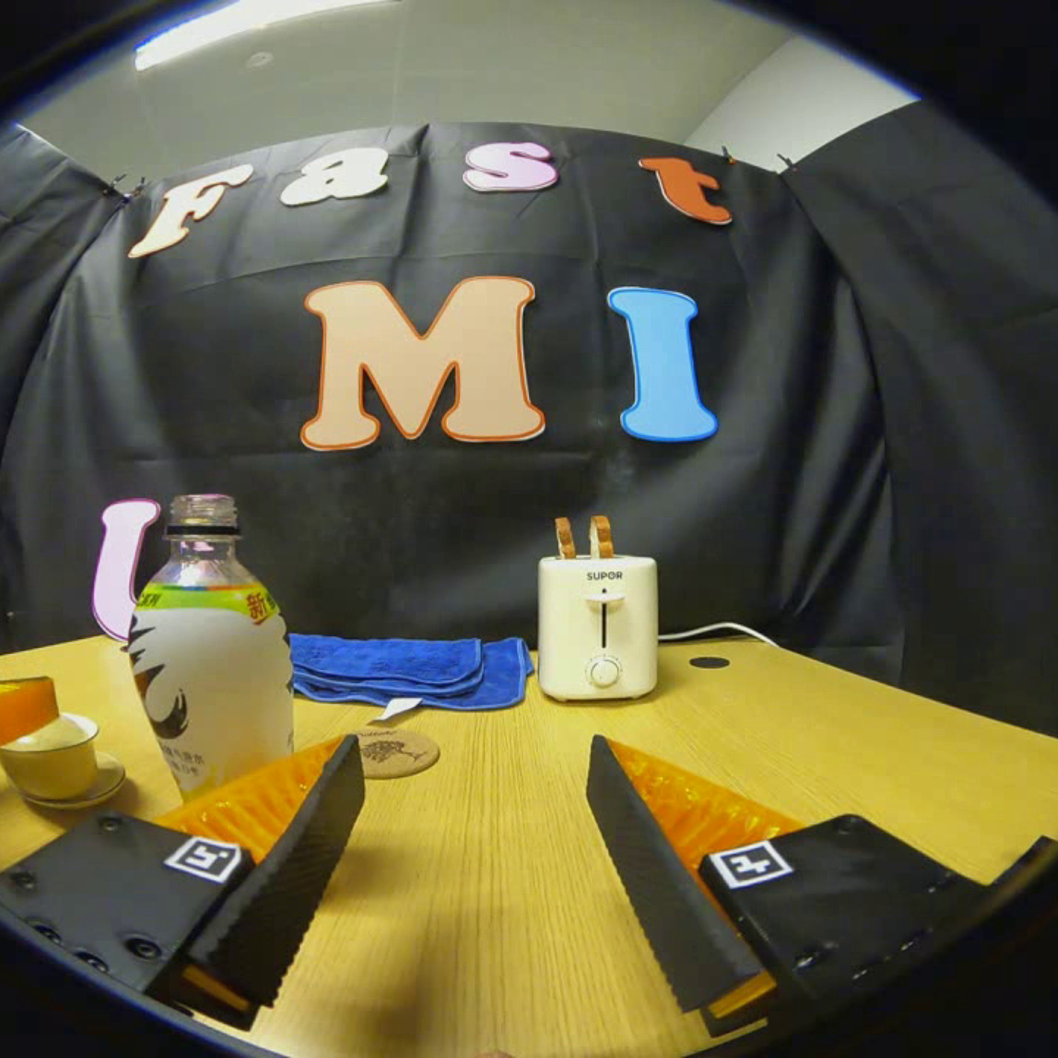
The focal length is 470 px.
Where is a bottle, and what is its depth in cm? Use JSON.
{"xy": [209, 648], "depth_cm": 14.4}
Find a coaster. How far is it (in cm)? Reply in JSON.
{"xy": [398, 751], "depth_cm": 38.4}
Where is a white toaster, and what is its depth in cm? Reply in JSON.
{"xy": [594, 589], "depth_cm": 49.6}
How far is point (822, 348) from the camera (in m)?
0.677
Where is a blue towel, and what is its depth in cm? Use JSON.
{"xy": [509, 659], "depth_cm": 67.8}
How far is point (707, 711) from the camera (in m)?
0.438
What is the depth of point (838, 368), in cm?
66.7
